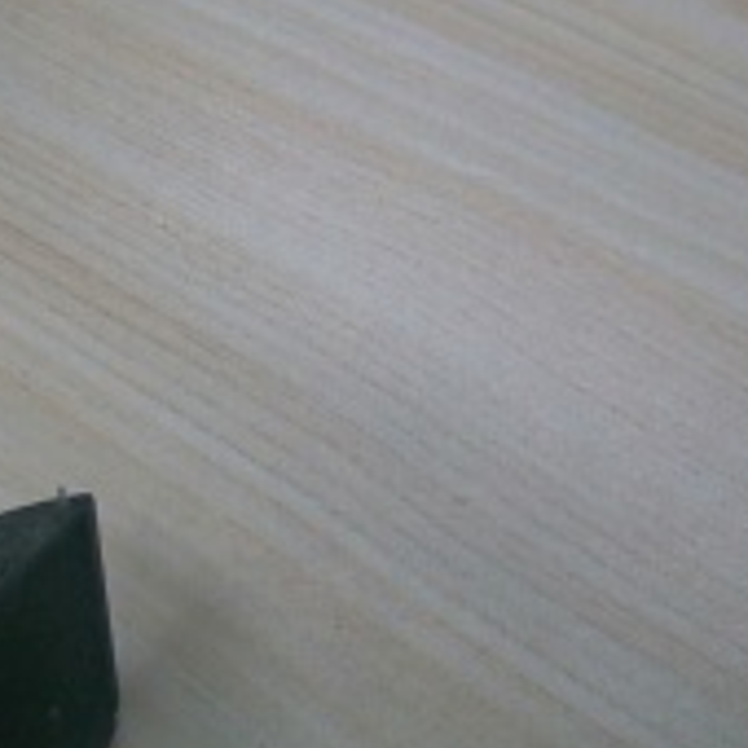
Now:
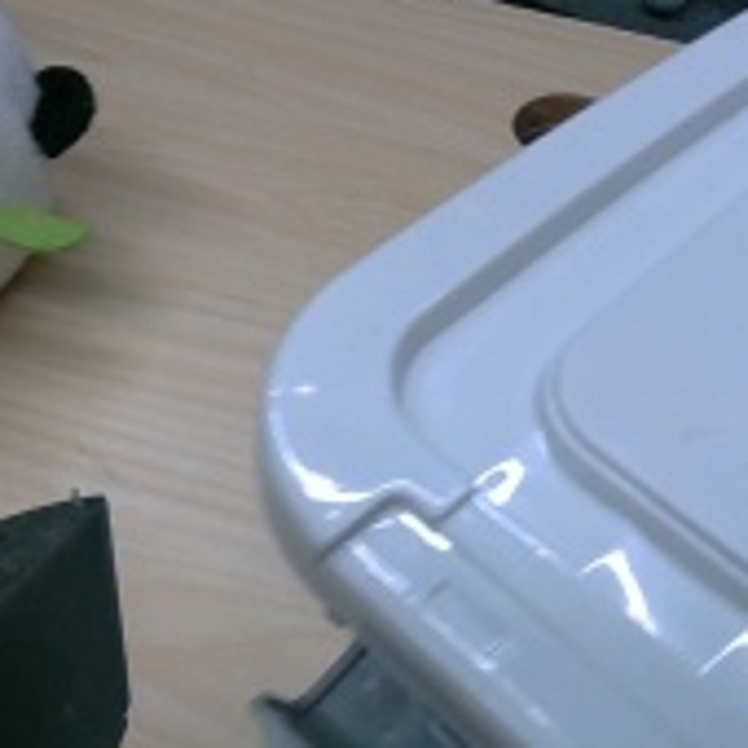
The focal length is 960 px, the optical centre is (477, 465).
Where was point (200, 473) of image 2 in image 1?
out of view
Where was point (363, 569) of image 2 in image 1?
out of view
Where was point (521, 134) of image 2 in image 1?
out of view
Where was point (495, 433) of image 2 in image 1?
out of view
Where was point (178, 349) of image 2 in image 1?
out of view
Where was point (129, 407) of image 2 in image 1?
out of view
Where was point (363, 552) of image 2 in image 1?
out of view
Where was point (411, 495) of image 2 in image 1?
out of view
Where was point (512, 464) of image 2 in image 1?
out of view
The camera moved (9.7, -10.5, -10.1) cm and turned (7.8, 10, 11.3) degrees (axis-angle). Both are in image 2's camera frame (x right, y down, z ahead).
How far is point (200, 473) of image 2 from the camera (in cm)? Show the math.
Same point in image 1: out of view, so can't triangulate
Depth by eye ≈ 29.4 cm
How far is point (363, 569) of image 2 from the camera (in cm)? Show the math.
Same point in image 1: out of view, so can't triangulate
Depth by eye ≈ 12.8 cm
